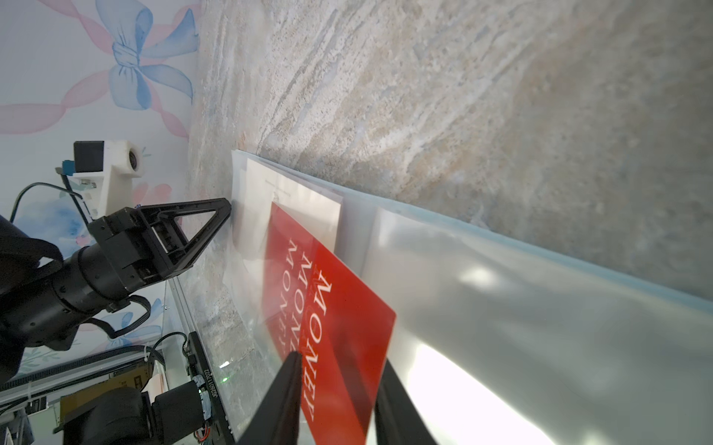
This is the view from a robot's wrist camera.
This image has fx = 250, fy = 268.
the red card horizontal side vs hand: left
the red card along-axis offset from the jaw tips (centimetres): 3
